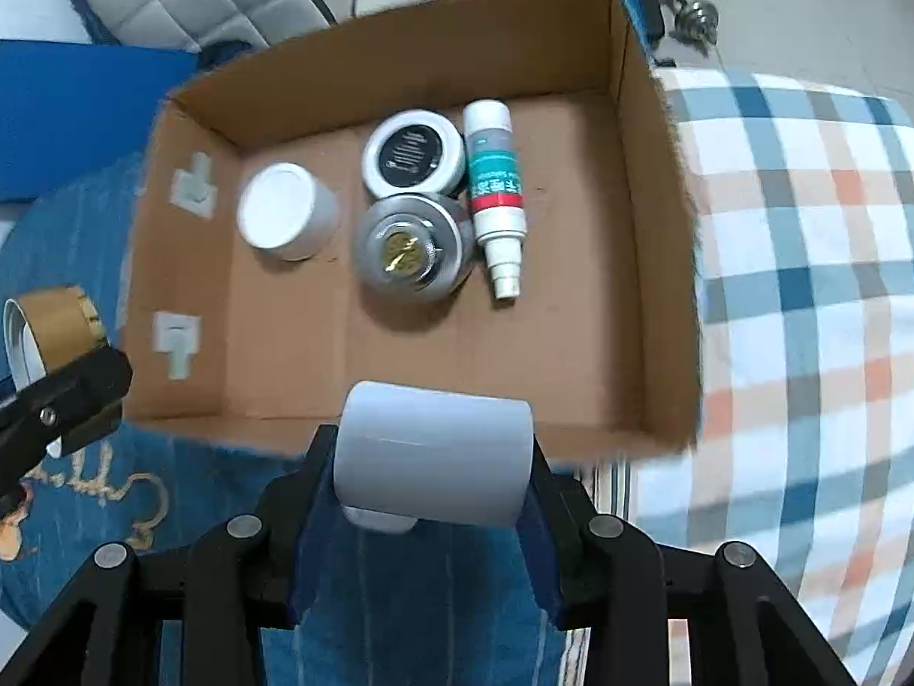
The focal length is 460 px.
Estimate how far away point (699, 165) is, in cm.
26.1
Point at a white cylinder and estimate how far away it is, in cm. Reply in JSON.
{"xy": [436, 448], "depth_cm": 9.6}
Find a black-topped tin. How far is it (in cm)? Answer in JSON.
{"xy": [414, 155], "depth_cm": 29.4}
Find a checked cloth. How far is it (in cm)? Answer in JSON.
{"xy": [818, 260], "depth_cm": 22.6}
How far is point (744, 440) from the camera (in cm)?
23.1
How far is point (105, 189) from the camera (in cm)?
43.1
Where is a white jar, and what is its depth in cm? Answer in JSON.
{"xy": [277, 211], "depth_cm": 30.7}
